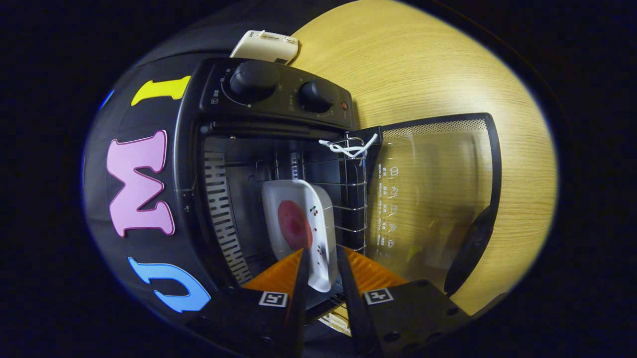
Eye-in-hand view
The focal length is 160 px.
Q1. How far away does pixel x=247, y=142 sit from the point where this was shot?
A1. 13.2 centimetres

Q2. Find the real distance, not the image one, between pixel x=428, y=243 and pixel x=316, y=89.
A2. 20.4 centimetres

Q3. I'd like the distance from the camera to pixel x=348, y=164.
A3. 16.1 centimetres

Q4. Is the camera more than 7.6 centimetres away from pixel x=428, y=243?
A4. yes

